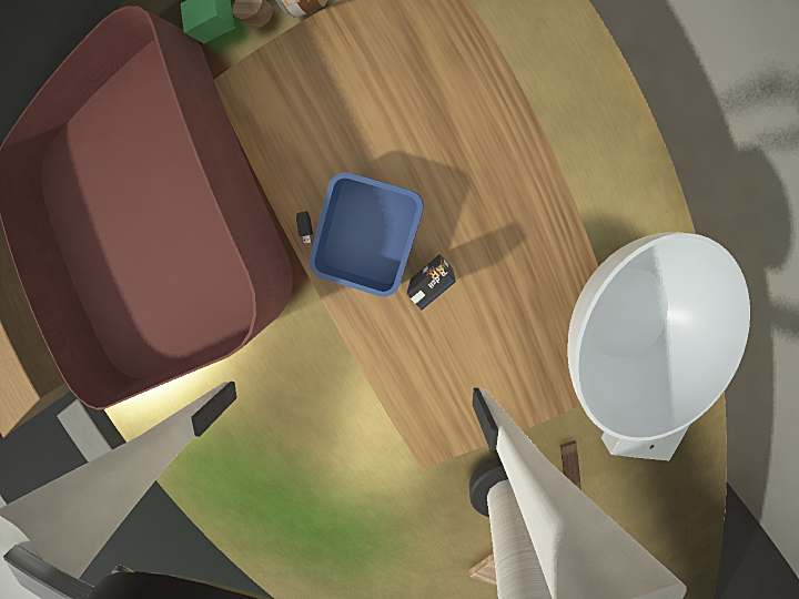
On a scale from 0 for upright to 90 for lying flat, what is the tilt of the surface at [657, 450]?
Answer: Around 89 deg
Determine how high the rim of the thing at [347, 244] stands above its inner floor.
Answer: Around 2.7 cm
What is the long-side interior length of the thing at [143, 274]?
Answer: Around 34.3 cm
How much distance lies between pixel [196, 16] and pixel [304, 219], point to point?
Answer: Around 23.0 cm
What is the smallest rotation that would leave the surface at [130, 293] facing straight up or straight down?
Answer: Around 0 deg
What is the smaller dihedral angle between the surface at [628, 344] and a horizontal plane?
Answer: Around 0 deg
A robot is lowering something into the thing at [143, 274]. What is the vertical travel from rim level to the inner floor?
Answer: Around 8.0 cm
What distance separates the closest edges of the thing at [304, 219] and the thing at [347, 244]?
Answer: Around 0.9 cm
